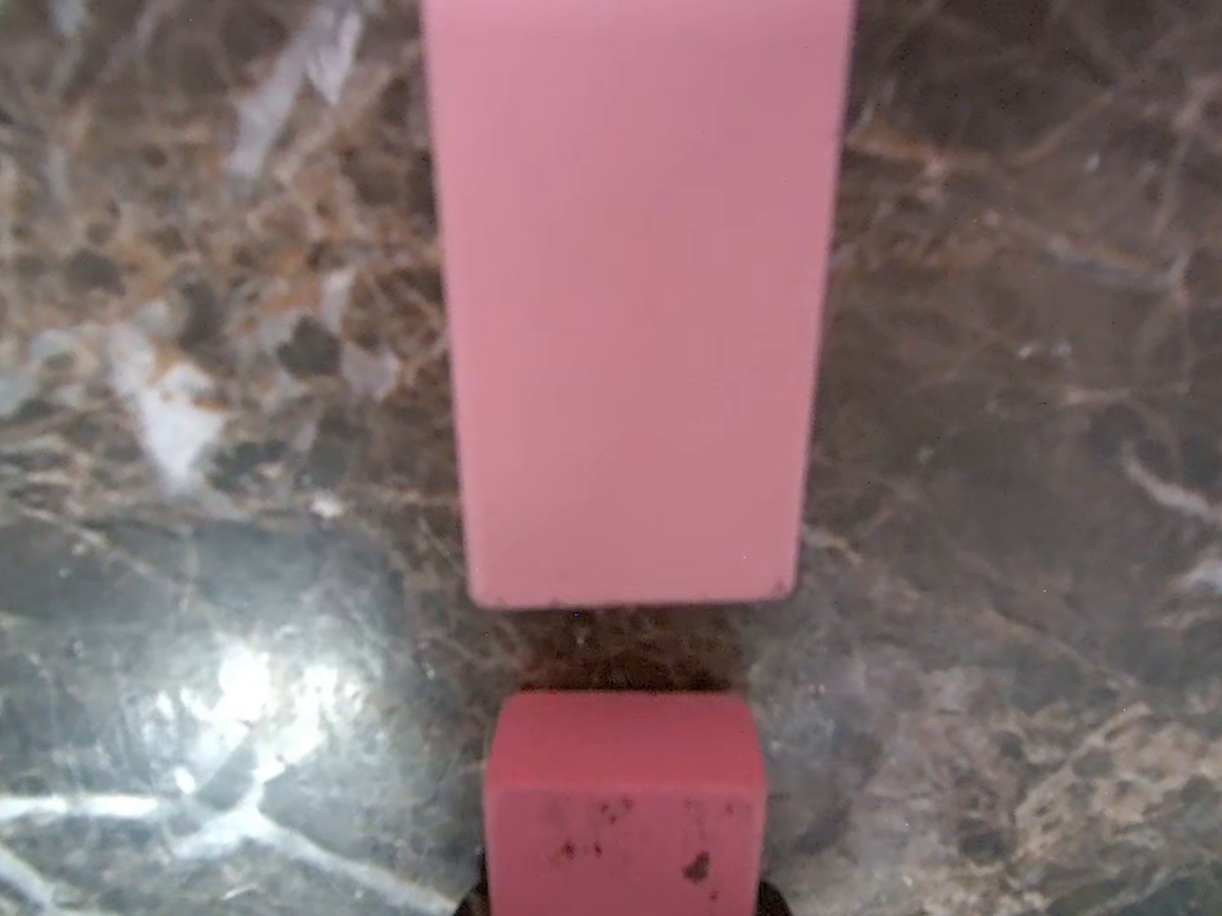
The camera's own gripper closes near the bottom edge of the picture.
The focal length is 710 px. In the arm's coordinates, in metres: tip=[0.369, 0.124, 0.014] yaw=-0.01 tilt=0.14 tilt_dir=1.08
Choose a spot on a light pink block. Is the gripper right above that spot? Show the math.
Light pink block: pixel (624, 822)
Where the gripper would land: (618, 914)
Offset right in the picture ≈ 0.000 m
Offset up in the picture ≈ 0.027 m
Picture right, in the arm's axes = (cos(yaw), sin(yaw)) = (cos(-0.01), sin(-0.01)) = (1.000, -0.010)
Picture up, in the arm's axes = (-sin(yaw), cos(yaw)) = (0.010, 1.000)
Move = offset right × picture right + offset up × picture up = 0.000 × (1.000, -0.010) + 0.027 × (0.010, 1.000) = (0.000, 0.027) m
Goal = tip + move = (0.369, 0.124) + (0.000, 0.027) = (0.369, 0.151) m
Distance to move = √(0.000² + 0.027²) = 0.027 m
Lined up (within 0.02 m)? 0.027 ≥ 0.02, so no
